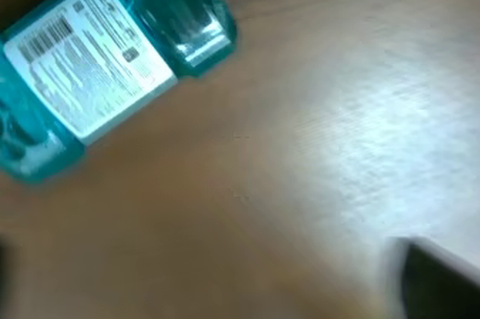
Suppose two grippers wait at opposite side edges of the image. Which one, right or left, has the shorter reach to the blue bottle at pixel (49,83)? Left.
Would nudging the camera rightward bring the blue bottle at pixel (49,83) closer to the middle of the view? No.
